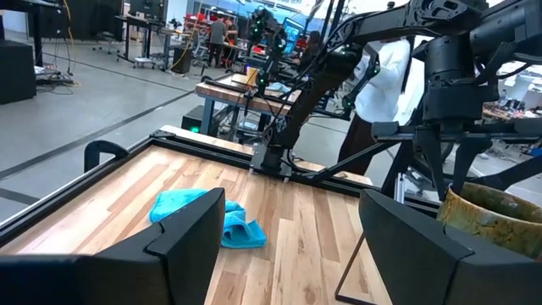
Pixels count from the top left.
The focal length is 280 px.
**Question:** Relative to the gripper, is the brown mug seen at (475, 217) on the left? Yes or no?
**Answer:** No

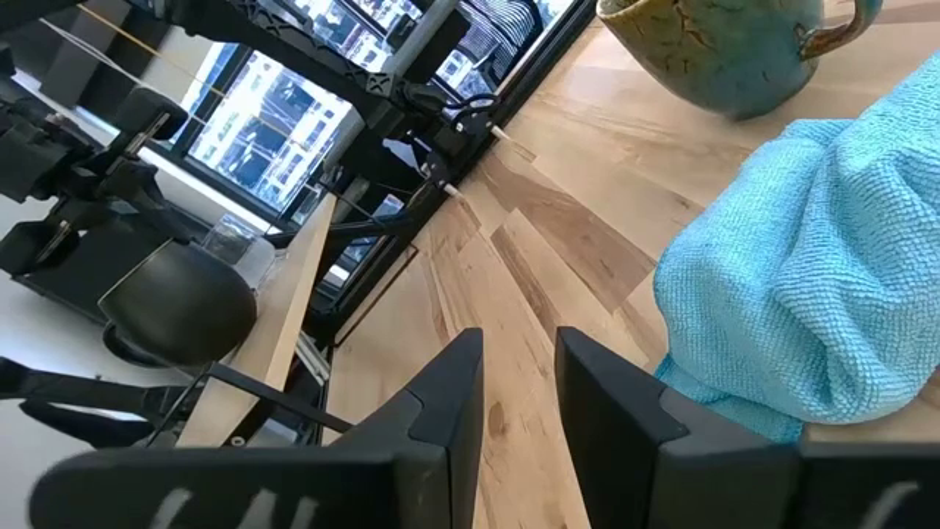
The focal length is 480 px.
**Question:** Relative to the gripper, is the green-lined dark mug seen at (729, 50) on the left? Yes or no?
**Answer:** No

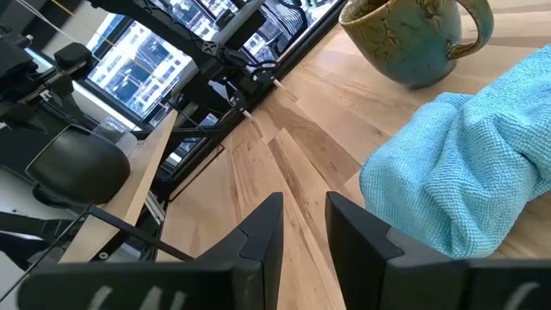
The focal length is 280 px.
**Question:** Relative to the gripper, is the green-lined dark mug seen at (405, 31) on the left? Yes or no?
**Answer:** No

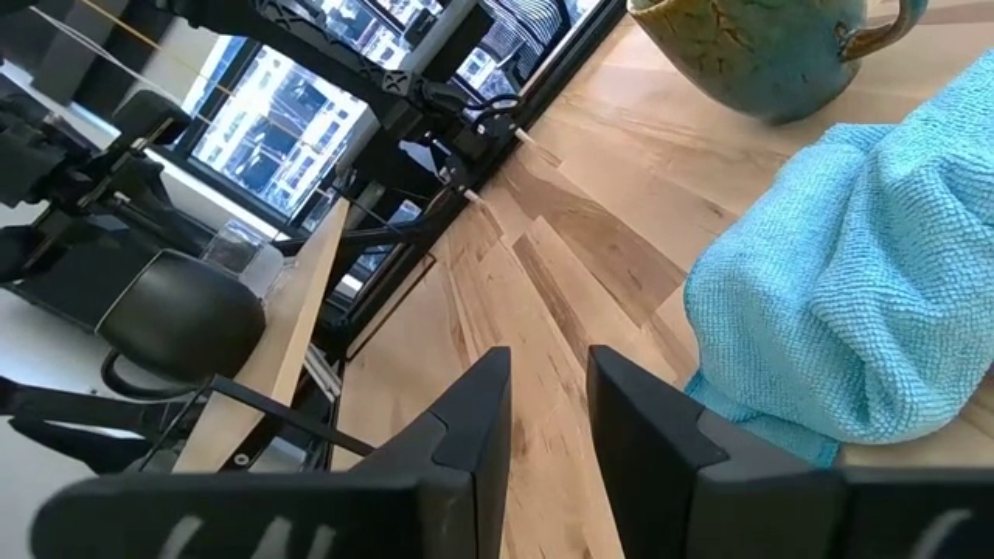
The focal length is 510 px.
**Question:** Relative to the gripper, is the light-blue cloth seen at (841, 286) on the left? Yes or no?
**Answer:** No

